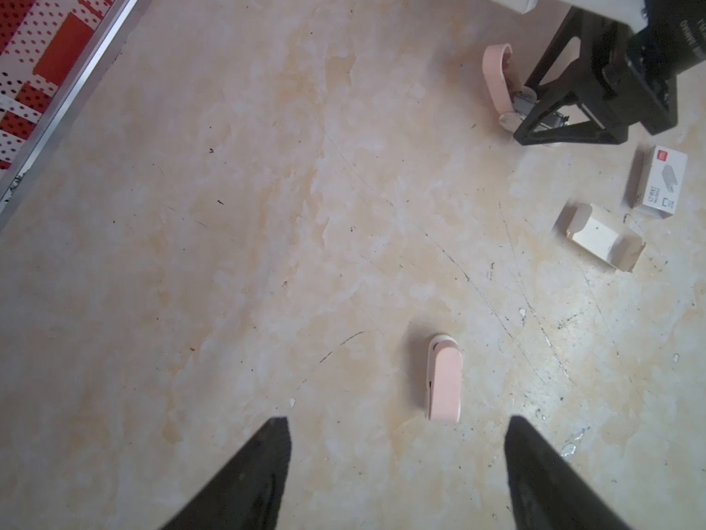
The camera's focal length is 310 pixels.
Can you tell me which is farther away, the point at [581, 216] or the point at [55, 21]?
The point at [55, 21].

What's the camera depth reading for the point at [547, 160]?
27.4 cm.

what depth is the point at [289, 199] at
30.9 cm.

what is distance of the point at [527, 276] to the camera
27.2 cm.

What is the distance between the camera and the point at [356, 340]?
29.3 cm.

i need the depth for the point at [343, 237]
30.0 cm.

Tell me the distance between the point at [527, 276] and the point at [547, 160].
10.6 cm.

